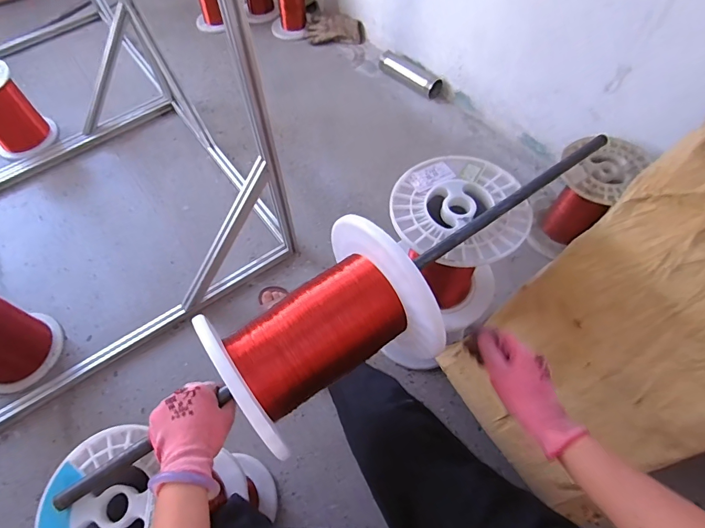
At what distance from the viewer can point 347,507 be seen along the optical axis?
0.780 metres

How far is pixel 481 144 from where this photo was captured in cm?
129.2

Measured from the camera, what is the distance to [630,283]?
1.895ft

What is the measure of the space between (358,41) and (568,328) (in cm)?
132.0

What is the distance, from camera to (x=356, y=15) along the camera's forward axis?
1.545 metres

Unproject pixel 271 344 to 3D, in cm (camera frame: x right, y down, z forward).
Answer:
(-9.2, 9.1, 44.0)

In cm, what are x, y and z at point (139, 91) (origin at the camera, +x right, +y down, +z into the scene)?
(-79.5, -63.7, 147.3)

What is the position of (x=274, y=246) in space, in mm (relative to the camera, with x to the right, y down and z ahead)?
(-222, -45, 1116)

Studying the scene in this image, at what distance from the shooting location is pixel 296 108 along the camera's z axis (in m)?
1.471

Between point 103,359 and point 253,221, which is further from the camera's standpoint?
point 253,221

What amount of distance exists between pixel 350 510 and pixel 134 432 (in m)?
0.506

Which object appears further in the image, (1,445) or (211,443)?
(1,445)

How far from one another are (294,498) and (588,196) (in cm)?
88.3

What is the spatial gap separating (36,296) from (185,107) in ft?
2.306

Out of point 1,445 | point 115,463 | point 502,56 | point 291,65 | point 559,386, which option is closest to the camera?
point 115,463

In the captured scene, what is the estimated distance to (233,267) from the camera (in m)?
1.076

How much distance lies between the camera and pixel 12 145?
128.2 cm

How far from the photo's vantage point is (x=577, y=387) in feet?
2.194

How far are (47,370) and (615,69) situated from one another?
1489 mm

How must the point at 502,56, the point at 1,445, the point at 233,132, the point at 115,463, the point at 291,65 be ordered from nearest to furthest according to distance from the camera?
the point at 115,463
the point at 1,445
the point at 502,56
the point at 233,132
the point at 291,65

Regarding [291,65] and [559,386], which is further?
[291,65]

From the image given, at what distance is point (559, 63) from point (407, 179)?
0.687m

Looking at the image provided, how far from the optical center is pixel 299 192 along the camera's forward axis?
121.7cm
